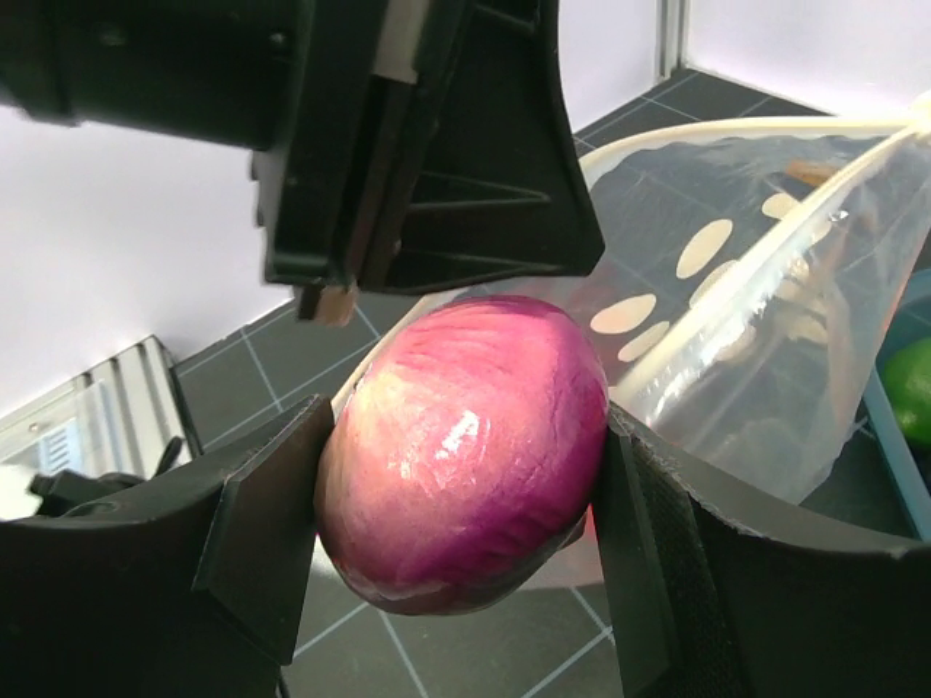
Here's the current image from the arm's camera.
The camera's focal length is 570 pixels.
the onion seen at [460, 461] grip opening - 2 inches
estimated depth of the blue tray seen at [906, 333] - 14 inches
the onion seen at [460, 461] → the blue tray seen at [906, 333] length - 15 inches
